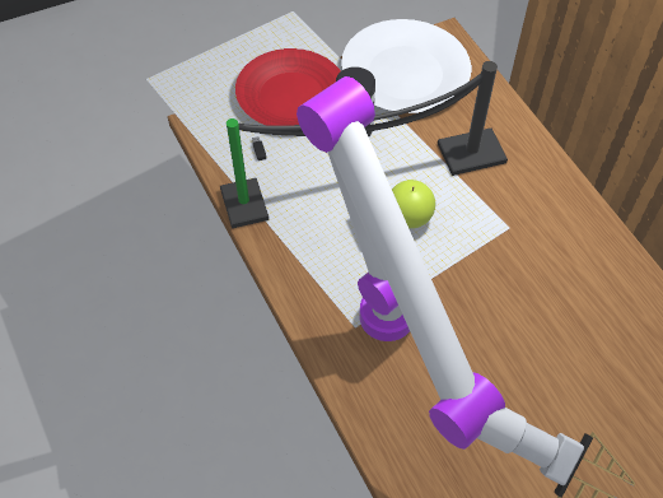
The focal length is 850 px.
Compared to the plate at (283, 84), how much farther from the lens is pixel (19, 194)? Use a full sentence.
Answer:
Taking the plate at (283, 84) as the reference, pixel (19, 194) is farther away by 0.8 metres.
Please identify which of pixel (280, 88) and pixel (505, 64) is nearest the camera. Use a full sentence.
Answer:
Out of pixel (280, 88) and pixel (505, 64), closest to the camera is pixel (280, 88).
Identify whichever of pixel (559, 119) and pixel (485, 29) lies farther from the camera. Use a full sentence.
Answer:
Given pixel (559, 119) and pixel (485, 29), the farther one from the lens is pixel (485, 29).
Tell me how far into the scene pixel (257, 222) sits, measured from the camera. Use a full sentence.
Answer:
The camera depth at pixel (257, 222) is 1.4 metres.
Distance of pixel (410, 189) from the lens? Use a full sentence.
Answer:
From the lens, pixel (410, 189) is about 1.4 metres away.
